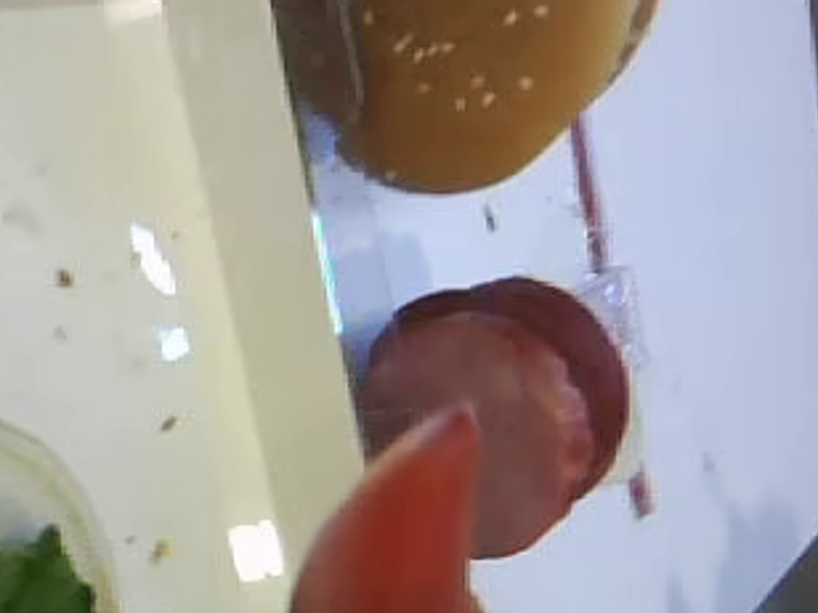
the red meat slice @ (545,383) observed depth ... 299 mm.
